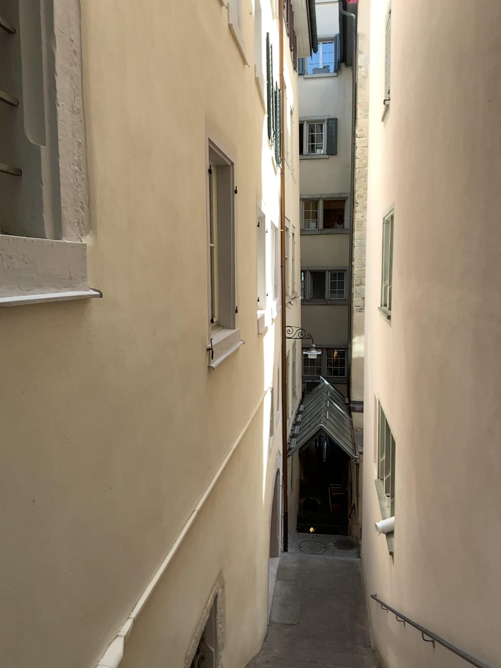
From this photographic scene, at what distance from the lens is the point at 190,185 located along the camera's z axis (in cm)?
365

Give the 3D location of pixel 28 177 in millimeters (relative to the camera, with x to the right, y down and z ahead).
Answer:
(-743, -515, 1854)

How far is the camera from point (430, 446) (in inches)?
153

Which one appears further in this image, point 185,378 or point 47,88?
point 185,378

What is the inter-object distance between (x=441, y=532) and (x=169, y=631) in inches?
69.1

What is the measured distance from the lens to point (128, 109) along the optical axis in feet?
8.09

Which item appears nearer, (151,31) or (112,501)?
(112,501)

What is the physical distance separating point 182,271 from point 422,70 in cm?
239

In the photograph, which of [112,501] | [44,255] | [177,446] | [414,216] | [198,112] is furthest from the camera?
[414,216]

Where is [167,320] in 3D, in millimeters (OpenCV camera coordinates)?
(-472, -62, 3107)

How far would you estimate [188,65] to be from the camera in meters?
3.49

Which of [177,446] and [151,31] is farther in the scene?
[177,446]

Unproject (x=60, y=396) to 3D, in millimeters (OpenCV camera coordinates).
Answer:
(-654, 221, 1899)

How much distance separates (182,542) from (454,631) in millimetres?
1680

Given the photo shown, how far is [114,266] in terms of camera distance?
2.36 m

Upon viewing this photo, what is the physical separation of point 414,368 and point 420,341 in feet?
0.91

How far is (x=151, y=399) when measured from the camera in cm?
287

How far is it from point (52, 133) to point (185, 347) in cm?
187

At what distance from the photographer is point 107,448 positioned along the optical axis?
7.58 feet

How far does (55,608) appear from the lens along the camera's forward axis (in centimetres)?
189

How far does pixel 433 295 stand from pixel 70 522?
2773mm

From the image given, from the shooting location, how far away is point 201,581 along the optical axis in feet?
13.3

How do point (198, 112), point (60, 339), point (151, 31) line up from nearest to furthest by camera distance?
point (60, 339) → point (151, 31) → point (198, 112)
